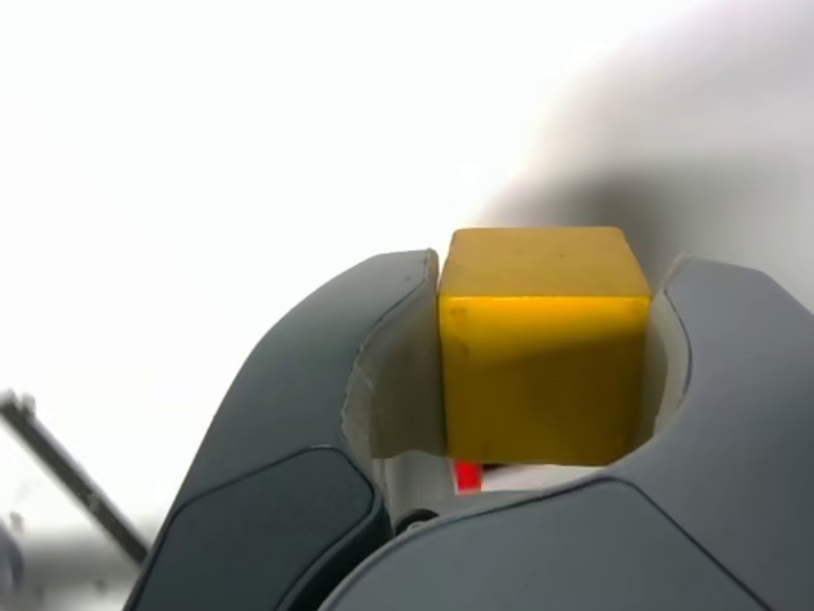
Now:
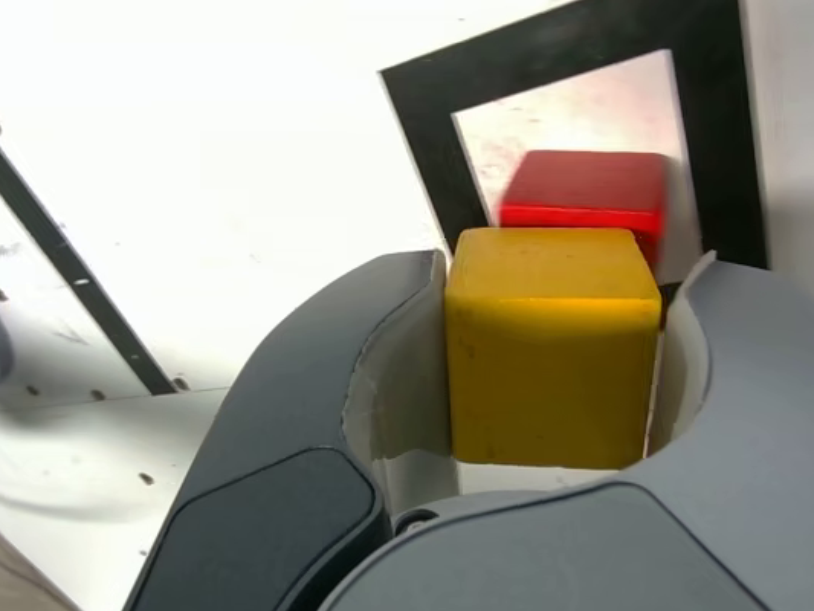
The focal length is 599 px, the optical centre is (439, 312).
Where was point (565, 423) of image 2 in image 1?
moved
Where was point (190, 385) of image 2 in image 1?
hidden
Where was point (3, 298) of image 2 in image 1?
[21, 518]
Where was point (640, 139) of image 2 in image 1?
hidden
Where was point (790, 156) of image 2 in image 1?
hidden
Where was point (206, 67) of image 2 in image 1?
[192, 352]
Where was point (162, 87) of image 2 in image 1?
[161, 365]
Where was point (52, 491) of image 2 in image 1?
out of view
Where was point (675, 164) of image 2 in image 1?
hidden
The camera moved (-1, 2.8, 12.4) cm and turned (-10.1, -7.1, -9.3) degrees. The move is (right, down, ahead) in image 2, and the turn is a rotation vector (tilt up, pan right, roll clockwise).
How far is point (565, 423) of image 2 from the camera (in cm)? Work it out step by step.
Match in image 1: it moved, so can't triangulate
Depth by eye ≈ 11.5 cm
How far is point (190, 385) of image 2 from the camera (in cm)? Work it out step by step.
Match in image 1: hidden, so can't triangulate
Depth by eye ≈ 29.4 cm
